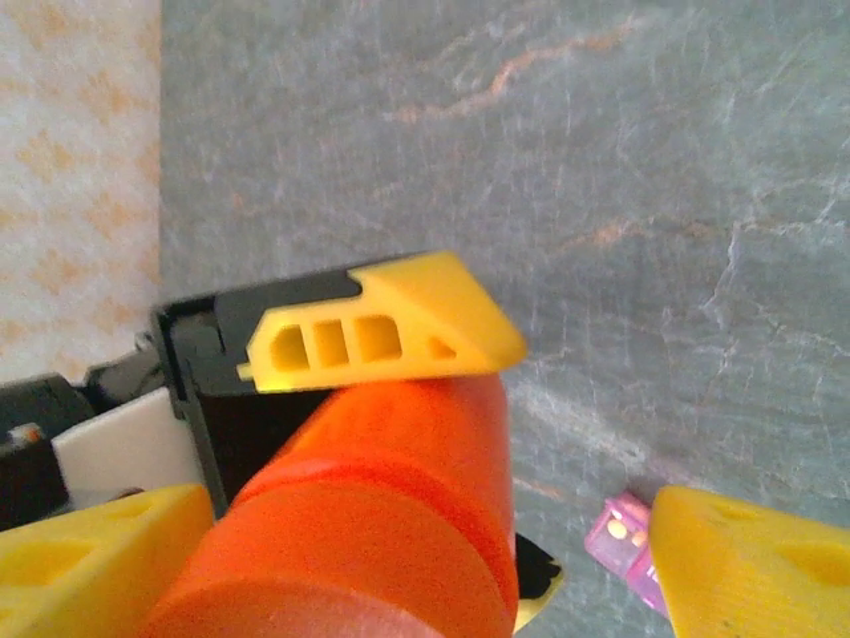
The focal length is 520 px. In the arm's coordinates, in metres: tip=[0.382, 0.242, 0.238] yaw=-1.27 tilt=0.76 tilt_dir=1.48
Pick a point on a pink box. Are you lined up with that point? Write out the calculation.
Pink box: at (615, 538)
Going straight down, the gripper lands at: (495, 469)
Gap right in the image ~ -0.040 m (measured parallel to the ground, though from here the point appears right of the landing spot)
Gap up in the image ~ -0.129 m
Image right, in the arm's axes = (cos(yaw), sin(yaw)) = (cos(-1.27), sin(-1.27)) = (0.296, -0.955)
Image up, in the arm's axes = (-sin(yaw), cos(yaw)) = (0.955, 0.296)
Move = gap right * image right + gap up * image up = -0.040 * (0.296, -0.955) + (-0.129) * (0.955, 0.296) = (-0.135, 0.000) m
Goal = tip + move = (0.382, 0.242) + (-0.135, 0.000) = (0.247, 0.242) m
Distance to move = sqrt((-0.135)**2 + 0.000**2) = 0.135 m
Lined up (within 0.02 m)? 0.135 >= 0.02, so no
